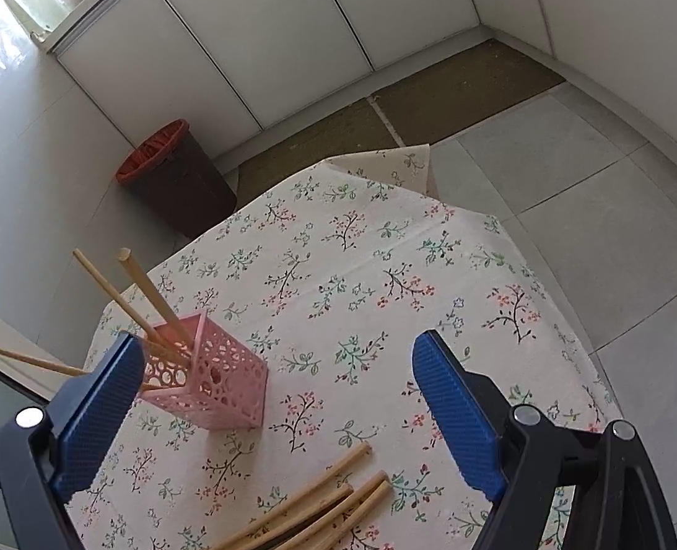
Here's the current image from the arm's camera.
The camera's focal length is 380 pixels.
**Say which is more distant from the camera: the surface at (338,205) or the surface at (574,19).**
The surface at (574,19).

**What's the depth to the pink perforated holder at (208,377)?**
0.279 meters.

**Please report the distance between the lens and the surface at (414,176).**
0.534 meters.

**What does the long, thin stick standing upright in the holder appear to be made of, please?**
Wood or bamboo

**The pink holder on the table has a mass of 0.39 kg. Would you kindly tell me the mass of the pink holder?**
0.39 kg

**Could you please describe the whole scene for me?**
A gripper with blue pads reaches over a table covered with a floral cloth, where a pink perforated holder contains some long sticks and more sticks lie nearby. Behind the table there is a tiled floor with brown mats, pale panels and a dark bin with a red rim.

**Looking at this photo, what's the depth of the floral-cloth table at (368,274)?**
0.378 meters.

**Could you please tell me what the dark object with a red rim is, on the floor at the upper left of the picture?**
It looks like a waste bin with a red liner or rim.

